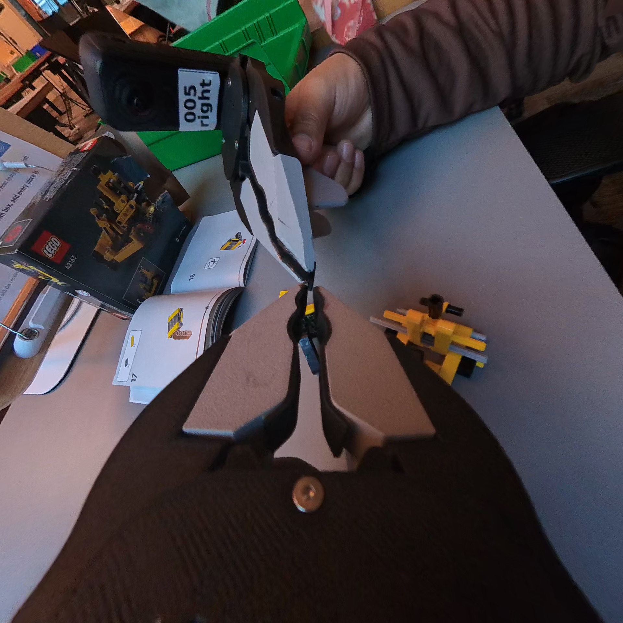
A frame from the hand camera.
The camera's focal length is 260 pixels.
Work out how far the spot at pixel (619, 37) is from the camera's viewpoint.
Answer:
roughly 21.8 centimetres
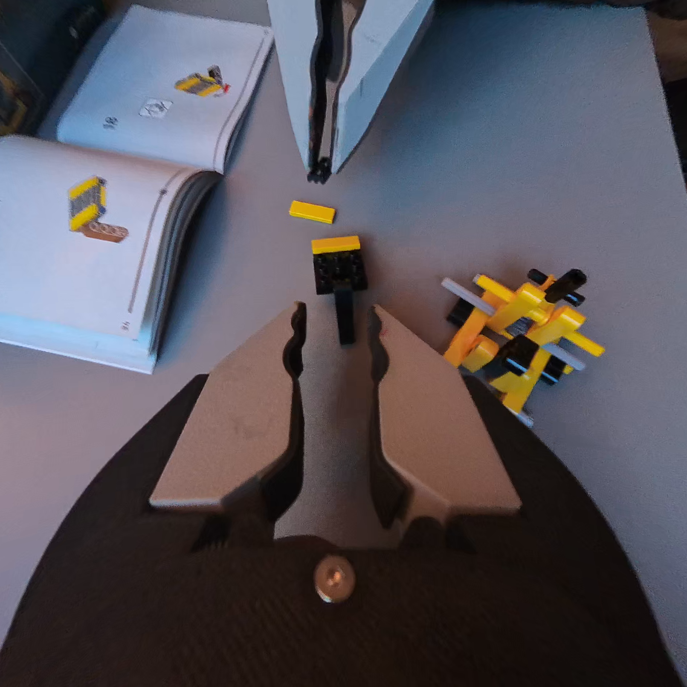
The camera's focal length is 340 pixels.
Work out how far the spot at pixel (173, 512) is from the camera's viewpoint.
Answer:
roughly 6.3 centimetres
